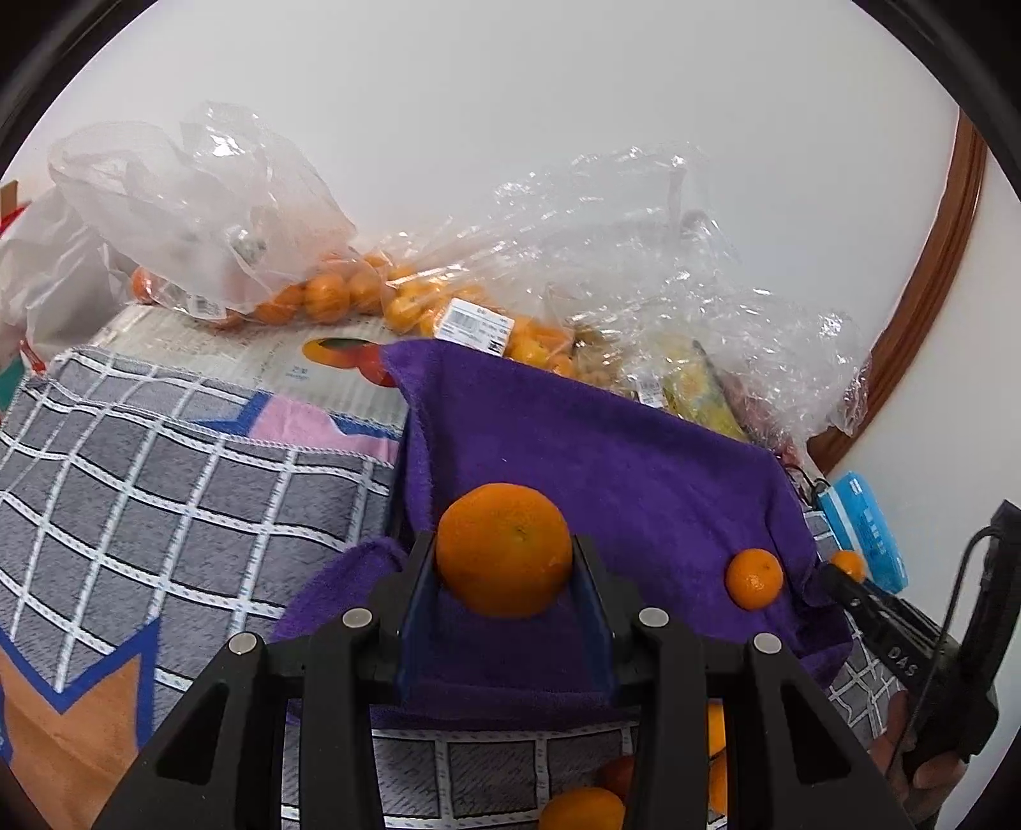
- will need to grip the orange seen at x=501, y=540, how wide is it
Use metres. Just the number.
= 0.037
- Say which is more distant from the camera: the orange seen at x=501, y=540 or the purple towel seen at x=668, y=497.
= purple towel
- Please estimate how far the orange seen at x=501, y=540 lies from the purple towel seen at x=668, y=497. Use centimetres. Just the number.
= 20.6
